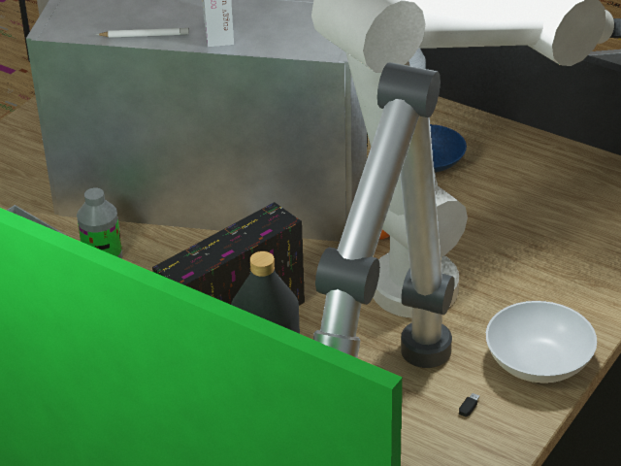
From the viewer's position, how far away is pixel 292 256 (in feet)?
7.418

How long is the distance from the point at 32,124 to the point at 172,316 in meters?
1.177

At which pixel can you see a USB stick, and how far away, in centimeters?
(469, 405), 214.1 centimeters

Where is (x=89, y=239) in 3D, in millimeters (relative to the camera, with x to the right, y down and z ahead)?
(-342, 10, 2372)

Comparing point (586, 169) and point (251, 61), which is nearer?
point (251, 61)

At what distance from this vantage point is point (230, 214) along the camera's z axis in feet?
8.049

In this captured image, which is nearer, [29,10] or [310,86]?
[310,86]

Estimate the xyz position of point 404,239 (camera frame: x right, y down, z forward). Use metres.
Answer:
(0.136, 0.009, 2.214)

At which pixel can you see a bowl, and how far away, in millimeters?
(540, 341), 2248 millimeters

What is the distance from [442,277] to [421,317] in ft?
0.231

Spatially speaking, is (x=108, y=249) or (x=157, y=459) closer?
(x=157, y=459)

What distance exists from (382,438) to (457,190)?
3.436 ft

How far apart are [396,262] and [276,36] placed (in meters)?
0.385

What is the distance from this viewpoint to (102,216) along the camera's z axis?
7.726ft

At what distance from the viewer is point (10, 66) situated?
4.532 m

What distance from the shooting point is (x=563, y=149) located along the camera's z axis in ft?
8.633

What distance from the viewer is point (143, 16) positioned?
2.356 metres

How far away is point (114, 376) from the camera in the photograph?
1768 millimetres

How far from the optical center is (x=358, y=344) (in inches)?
71.39
